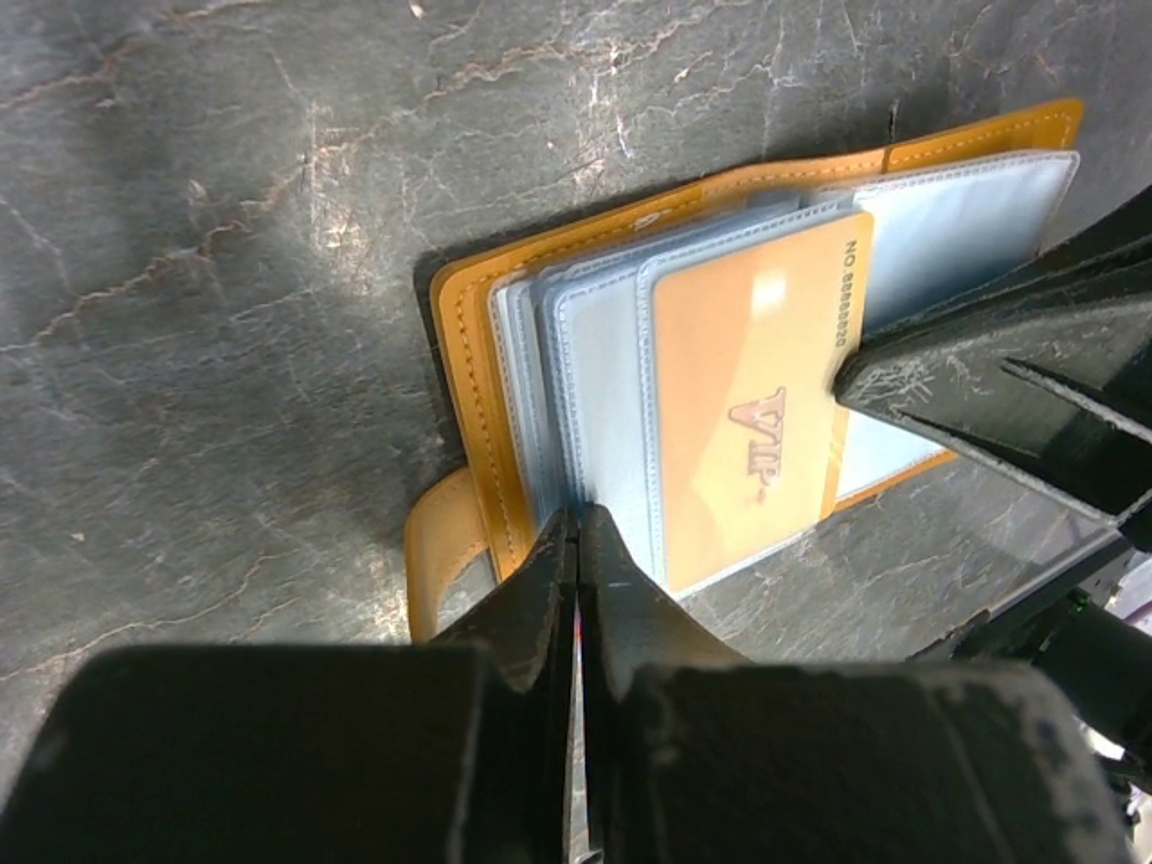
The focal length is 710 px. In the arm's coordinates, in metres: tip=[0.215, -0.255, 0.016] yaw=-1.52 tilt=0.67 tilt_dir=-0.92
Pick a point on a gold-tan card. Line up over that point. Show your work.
Gold-tan card: pixel (758, 324)
Where the gripper would land: (550, 502)
Error right in the picture: about 0.040 m
Error up in the picture: about 0.039 m
Picture right, in the arm's axes = (cos(yaw), sin(yaw)) = (cos(-1.52), sin(-1.52)) = (0.051, -0.999)
Picture up, in the arm's axes = (-sin(yaw), cos(yaw)) = (0.999, 0.051)
Move = error right * picture right + error up * picture up = 0.040 * (0.051, -0.999) + 0.039 * (0.999, 0.051) = (0.041, -0.038) m
Target = tip + move = (0.215, -0.255) + (0.041, -0.038) = (0.256, -0.293) m
Length of the move = sqrt(0.041^2 + (-0.038)^2) = 0.056 m
Lined up before the move (within 0.02 m)? 0.056 >= 0.02, so no
